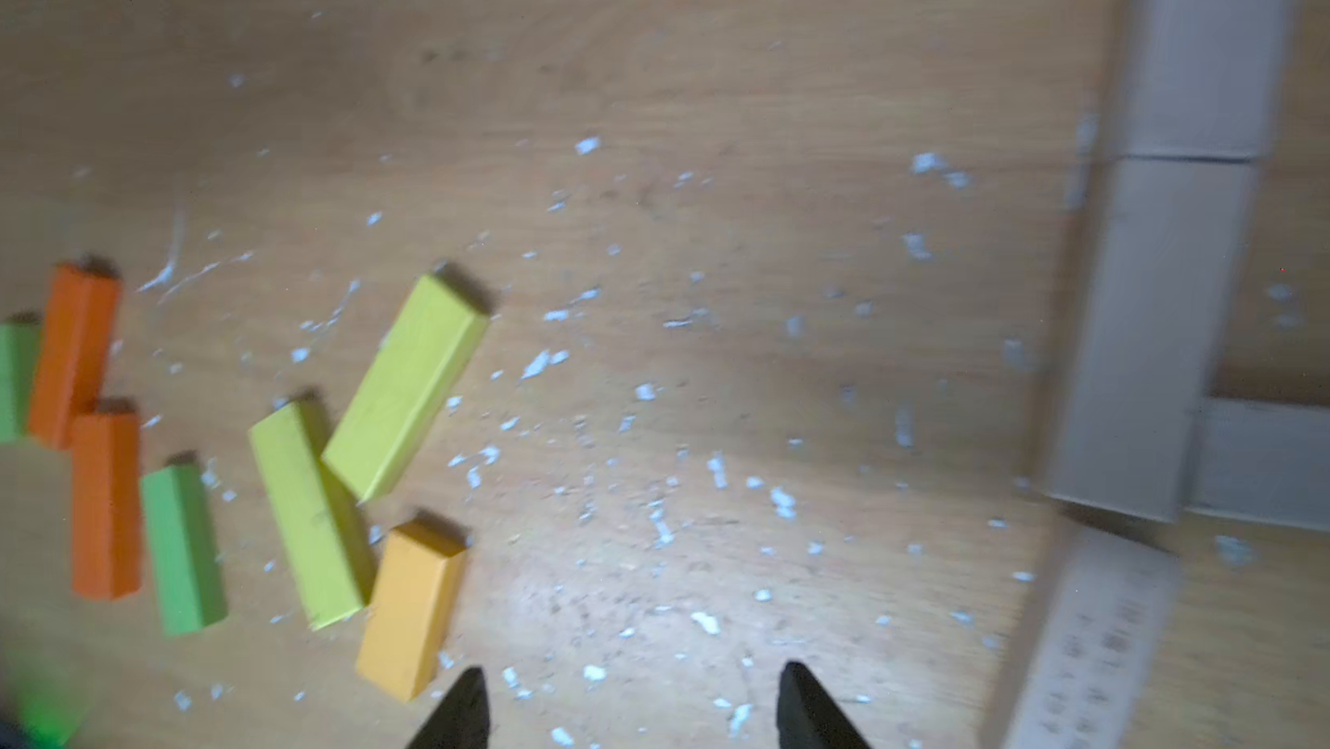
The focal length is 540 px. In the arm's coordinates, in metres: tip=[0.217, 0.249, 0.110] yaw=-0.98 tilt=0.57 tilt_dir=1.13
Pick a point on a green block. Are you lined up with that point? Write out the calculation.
Green block: pixel (189, 587)
Where the gripper would land: (709, 545)
Offset right in the image ≈ -0.244 m
Offset up in the image ≈ -0.037 m
Image right, in the arm's axes = (cos(yaw), sin(yaw)) = (cos(-0.98), sin(-0.98)) = (0.557, -0.830)
Image up, in the arm's axes = (-sin(yaw), cos(yaw)) = (0.830, 0.557)
Move = offset right × image right + offset up × image up = -0.244 × (0.557, -0.830) + (-0.037) × (0.830, 0.557) = (-0.167, 0.182) m
New position = tip + move = (0.217, 0.249) + (-0.167, 0.182) = (0.050, 0.431) m
Distance to move = √((-0.167)² + 0.182²) = 0.247 m
Lined up (within 0.02 m)? 0.247 ≥ 0.02, so no
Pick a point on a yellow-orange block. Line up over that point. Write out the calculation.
Yellow-orange block: pixel (426, 557)
Where the gripper would land: (709, 545)
Offset right in the image ≈ -0.110 m
Offset up in the image ≈ -0.011 m
Image right, in the arm's axes = (cos(yaw), sin(yaw)) = (cos(-0.98), sin(-0.98)) = (0.557, -0.830)
Image up, in the arm's axes = (-sin(yaw), cos(yaw)) = (0.830, 0.557)
Move = offset right × image right + offset up × image up = -0.110 × (0.557, -0.830) + (-0.011) × (0.830, 0.557) = (-0.070, 0.085) m
New position = tip + move = (0.217, 0.249) + (-0.070, 0.085) = (0.147, 0.334) m
Distance to move = √((-0.070)² + 0.085²) = 0.110 m
Lined up to begin with (within 0.02 m)? 0.110 ≥ 0.02, so no
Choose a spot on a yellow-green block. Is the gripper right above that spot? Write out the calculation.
Yellow-green block: pixel (436, 332)
Where the gripper would land: (709, 545)
Offset right in the image ≈ -0.104 m
Offset up in the image ≈ 0.072 m
Image right, in the arm's axes = (cos(yaw), sin(yaw)) = (cos(-0.98), sin(-0.98)) = (0.557, -0.830)
Image up, in the arm's axes = (-sin(yaw), cos(yaw)) = (0.830, 0.557)
Move = offset right × image right + offset up × image up = -0.104 × (0.557, -0.830) + 0.072 × (0.830, 0.557) = (0.002, 0.126) m
New position = tip + move = (0.217, 0.249) + (0.002, 0.126) = (0.219, 0.375) m
Distance to move = √(0.002² + 0.126²) = 0.126 m
Lined up (within 0.02 m)? 0.126 ≥ 0.02, so no
